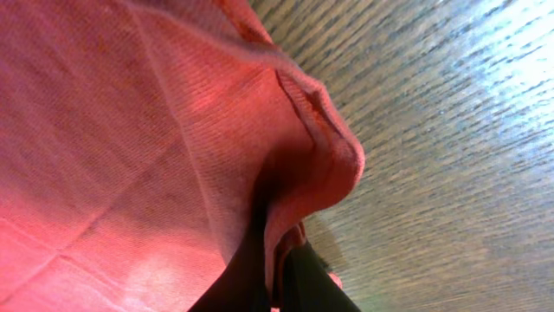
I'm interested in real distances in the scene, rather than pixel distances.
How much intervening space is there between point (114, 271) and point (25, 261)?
0.172ft

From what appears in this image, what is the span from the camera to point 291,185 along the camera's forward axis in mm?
83

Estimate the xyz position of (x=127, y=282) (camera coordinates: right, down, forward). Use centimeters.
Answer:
(-7.6, 6.6, 14.5)

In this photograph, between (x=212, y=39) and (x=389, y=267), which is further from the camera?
(x=389, y=267)

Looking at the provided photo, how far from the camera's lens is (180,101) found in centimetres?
7.3

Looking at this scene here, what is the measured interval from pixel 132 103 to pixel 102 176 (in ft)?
0.122

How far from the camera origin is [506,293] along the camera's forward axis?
0.315 feet

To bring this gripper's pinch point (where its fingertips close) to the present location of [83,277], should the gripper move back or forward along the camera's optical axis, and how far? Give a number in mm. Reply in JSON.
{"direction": "forward", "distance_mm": 55}

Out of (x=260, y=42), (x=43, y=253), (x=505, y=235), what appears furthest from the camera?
(x=43, y=253)

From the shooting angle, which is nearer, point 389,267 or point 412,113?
point 412,113

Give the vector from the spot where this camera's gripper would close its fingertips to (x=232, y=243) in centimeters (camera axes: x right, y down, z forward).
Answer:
(-1.5, -0.2, 0.8)

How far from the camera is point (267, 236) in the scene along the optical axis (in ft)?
0.250

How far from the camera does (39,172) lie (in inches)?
4.09

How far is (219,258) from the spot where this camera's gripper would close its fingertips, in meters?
0.032

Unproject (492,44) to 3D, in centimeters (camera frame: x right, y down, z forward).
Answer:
(4.2, -2.1, 5.4)

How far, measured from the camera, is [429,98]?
62mm

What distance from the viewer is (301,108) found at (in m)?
0.069

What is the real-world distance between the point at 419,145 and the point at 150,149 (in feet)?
0.252

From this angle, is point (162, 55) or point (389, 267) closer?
point (162, 55)

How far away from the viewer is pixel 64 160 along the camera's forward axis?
3.85 inches

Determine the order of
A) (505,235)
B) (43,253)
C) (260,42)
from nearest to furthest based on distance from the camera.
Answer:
1. (260,42)
2. (505,235)
3. (43,253)

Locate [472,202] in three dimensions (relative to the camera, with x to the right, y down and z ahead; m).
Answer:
(0.054, 0.013, 0.076)

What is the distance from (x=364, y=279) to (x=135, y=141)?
0.095 meters

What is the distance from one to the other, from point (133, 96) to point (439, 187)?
87 mm

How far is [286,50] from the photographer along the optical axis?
62mm

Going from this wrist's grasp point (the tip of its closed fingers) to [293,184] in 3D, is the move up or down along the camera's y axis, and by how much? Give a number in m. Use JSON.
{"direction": "up", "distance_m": 0.026}

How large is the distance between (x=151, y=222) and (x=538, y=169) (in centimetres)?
12.2
